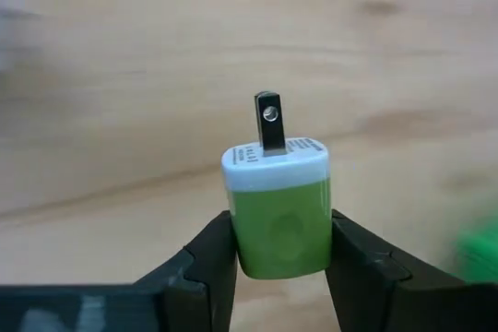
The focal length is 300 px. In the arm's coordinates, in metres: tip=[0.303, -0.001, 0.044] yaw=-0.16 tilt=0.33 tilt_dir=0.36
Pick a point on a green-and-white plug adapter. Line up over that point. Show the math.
Green-and-white plug adapter: at (279, 211)
Going straight down, the gripper lands at: (280, 221)
Gap right in the picture ~ -0.012 m
Gap up in the picture ~ 0.014 m
Picture right, in the arm's axes = (cos(yaw), sin(yaw)) = (cos(-0.16), sin(-0.16)) = (0.987, -0.159)
Picture up, in the arm's axes = (-sin(yaw), cos(yaw)) = (0.159, 0.987)
Move = gap right * picture right + gap up * picture up = -0.012 * (0.987, -0.159) + 0.014 * (0.159, 0.987) = (-0.010, 0.016) m
Goal = tip + move = (0.303, -0.001) + (-0.010, 0.016) = (0.293, 0.015) m
Distance to move = sqrt((-0.010)**2 + 0.016**2) = 0.019 m
Already lined up (within 0.02 m)? 0.019 < 0.02, so yes
